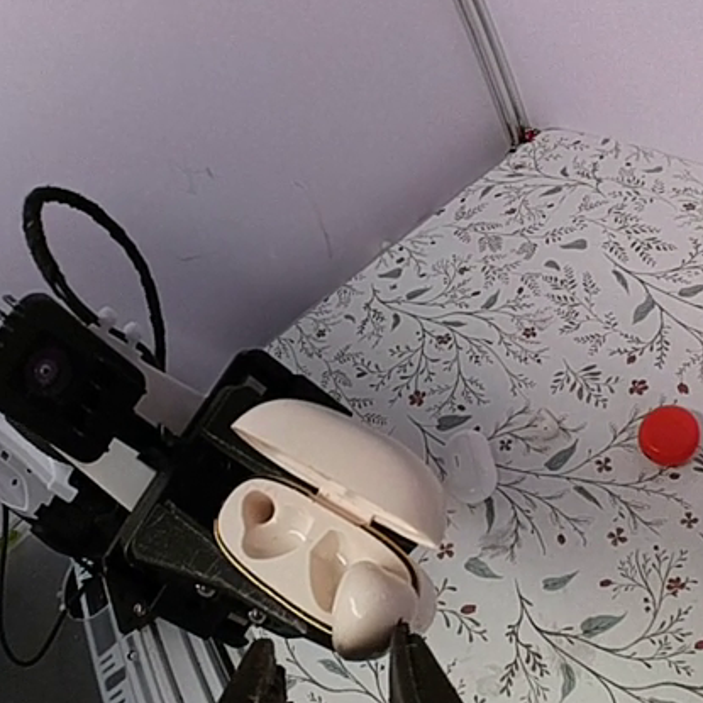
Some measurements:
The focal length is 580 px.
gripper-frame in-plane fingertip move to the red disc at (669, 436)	right 255 mm, then down 121 mm
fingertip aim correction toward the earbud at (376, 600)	right 8 mm, then up 4 mm
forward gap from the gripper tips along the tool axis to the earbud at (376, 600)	10 mm
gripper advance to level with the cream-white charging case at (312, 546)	27 mm
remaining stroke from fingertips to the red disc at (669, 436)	254 mm
